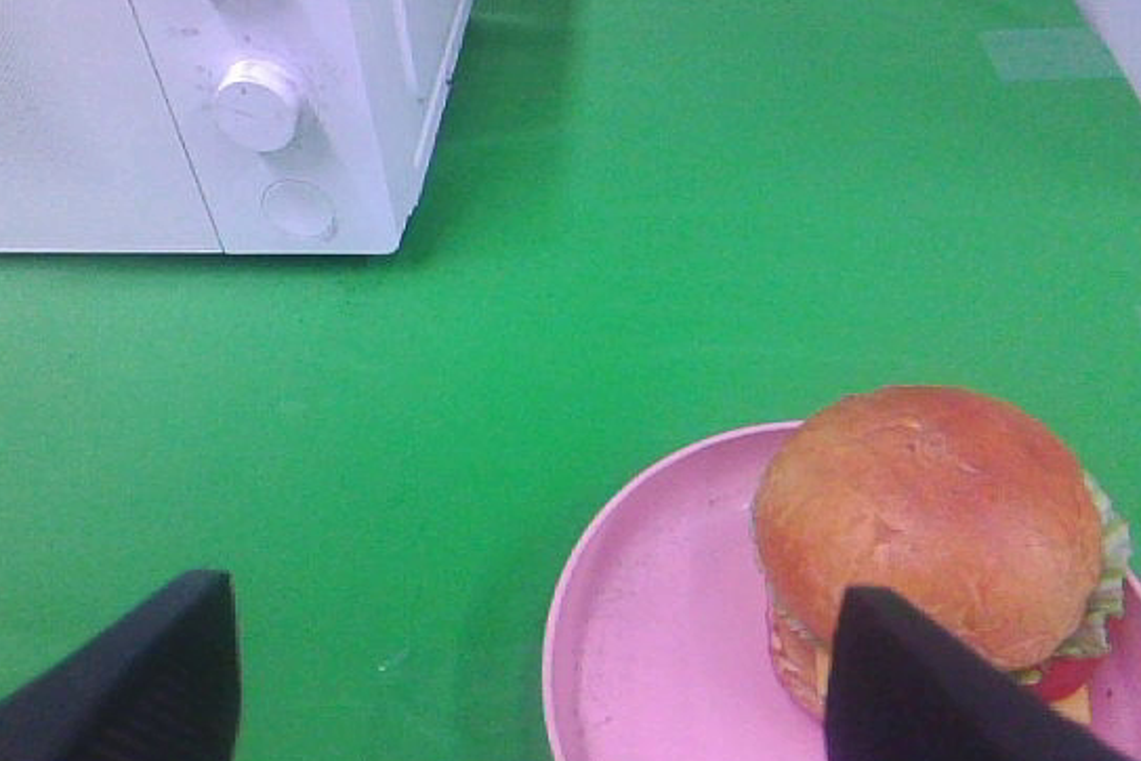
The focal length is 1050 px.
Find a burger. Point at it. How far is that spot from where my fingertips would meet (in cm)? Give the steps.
Where the fingertips would meet: pixel (540, 652), depth ≈ 12.0 cm
Burger: pixel (927, 524), depth ≈ 29.6 cm
Forward = object depth - fingertip depth = 29.6 - 12.0 = 17.6 cm
Right of the fingertips ≈ 10.9 cm
Down from the fingertips ≈ 0.9 cm
Distance = sqrt(forward^2 + right^2 + down^2) = sqrt(17.6^2 + 10.9^2 + 0.9^2) = 20.7 cm
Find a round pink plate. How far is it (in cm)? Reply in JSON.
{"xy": [675, 694], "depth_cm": 37.0}
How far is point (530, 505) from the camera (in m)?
0.437
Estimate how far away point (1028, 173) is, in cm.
55.9
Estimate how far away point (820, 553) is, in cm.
30.6
